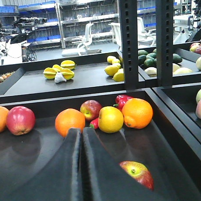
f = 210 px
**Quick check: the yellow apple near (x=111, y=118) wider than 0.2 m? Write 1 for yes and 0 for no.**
0

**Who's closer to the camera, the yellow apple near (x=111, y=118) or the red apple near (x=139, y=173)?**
red apple

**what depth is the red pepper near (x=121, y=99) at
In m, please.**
0.756

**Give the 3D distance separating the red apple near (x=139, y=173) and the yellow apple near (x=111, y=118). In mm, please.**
255

